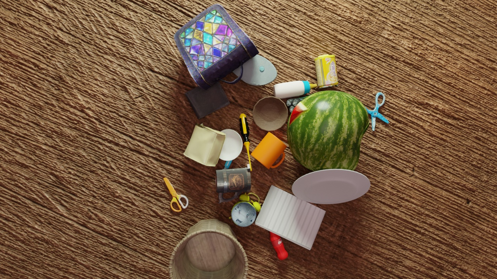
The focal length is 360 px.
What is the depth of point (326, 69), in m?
1.14
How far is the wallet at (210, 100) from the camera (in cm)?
117.4
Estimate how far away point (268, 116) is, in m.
1.17
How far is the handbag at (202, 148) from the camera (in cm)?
115.0
